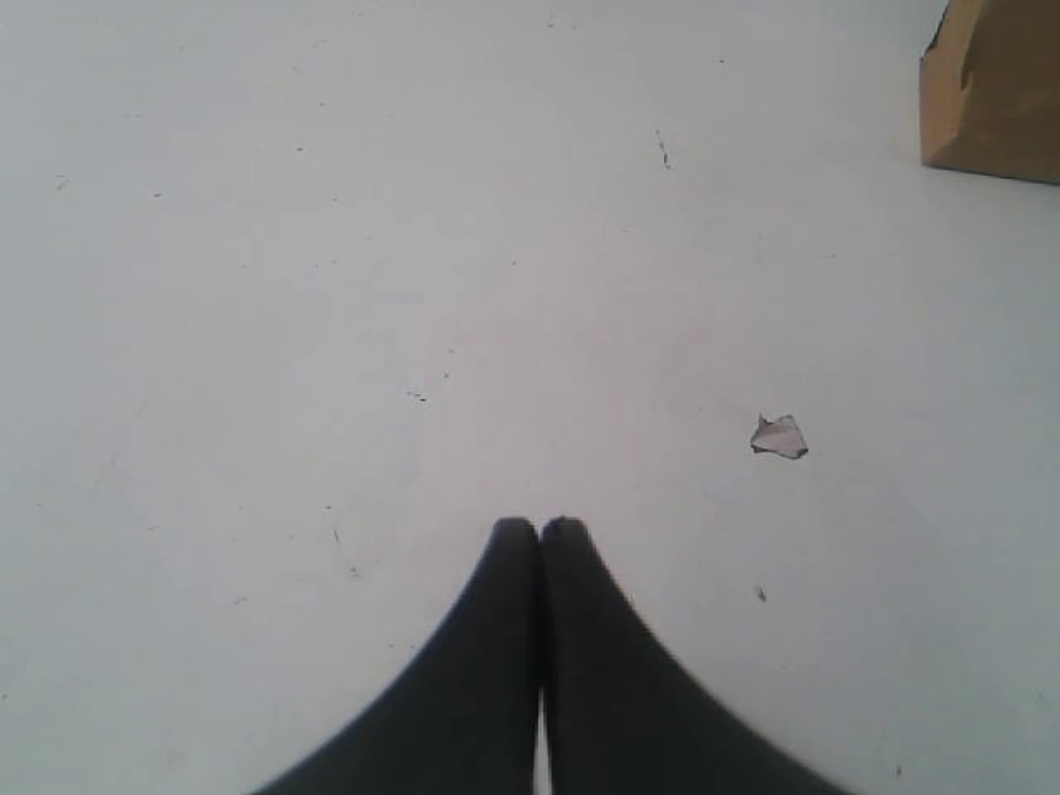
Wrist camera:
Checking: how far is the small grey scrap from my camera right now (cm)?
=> 31.4 cm
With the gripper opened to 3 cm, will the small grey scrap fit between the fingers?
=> yes
